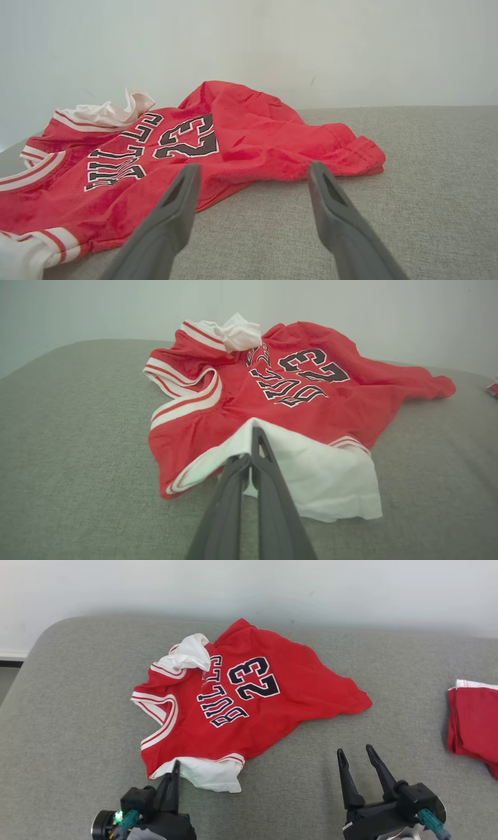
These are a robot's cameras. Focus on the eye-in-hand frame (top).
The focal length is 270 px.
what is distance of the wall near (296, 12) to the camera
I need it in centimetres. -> 49.2 cm
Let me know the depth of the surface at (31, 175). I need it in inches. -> 11.7 in
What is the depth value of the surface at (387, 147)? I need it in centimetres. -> 26.4 cm
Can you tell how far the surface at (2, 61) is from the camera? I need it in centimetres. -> 77.7 cm
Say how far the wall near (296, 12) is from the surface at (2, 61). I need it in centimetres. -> 82.7 cm
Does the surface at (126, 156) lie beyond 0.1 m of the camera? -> yes
